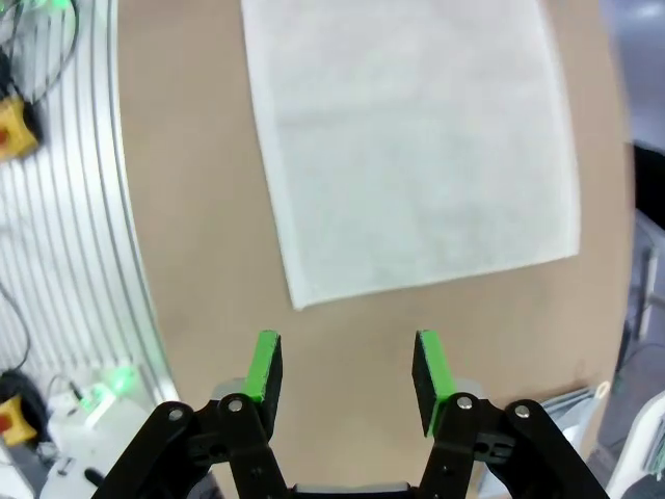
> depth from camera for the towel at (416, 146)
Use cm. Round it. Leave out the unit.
35
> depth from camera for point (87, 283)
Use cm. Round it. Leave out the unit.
48
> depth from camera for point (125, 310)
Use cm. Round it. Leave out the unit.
50
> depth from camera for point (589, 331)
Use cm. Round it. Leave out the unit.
42
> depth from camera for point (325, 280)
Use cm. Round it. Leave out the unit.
37
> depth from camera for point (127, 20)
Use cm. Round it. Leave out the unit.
29
